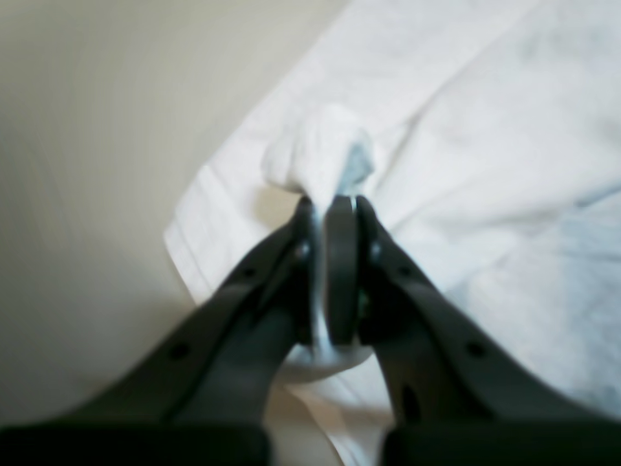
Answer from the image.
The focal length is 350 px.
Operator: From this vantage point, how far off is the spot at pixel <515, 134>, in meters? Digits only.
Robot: 0.131
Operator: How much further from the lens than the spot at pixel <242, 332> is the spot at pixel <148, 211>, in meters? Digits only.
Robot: 0.165
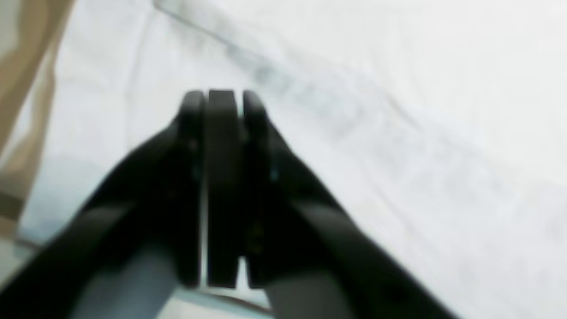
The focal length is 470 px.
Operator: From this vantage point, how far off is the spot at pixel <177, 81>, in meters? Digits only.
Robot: 0.187
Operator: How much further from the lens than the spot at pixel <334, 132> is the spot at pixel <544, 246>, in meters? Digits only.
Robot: 0.055
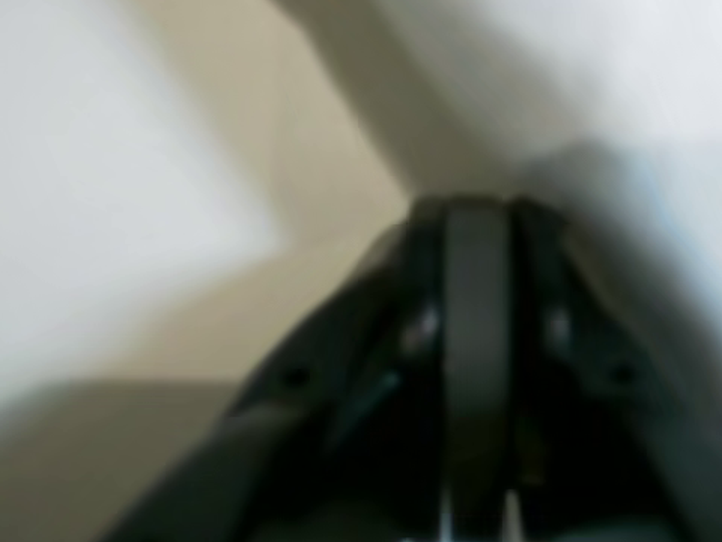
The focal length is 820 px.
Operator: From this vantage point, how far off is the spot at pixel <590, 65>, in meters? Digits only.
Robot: 0.128
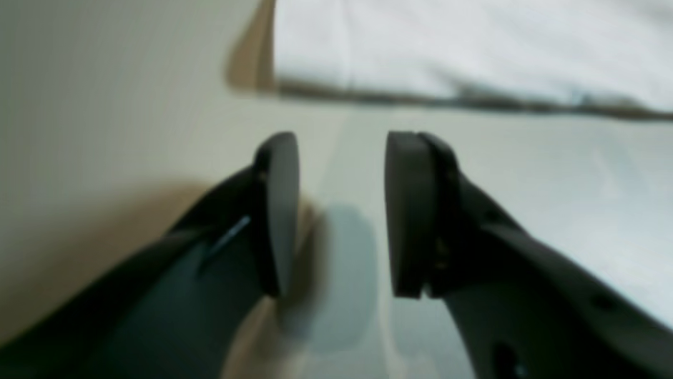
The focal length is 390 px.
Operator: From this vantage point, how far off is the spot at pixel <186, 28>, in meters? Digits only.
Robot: 0.148
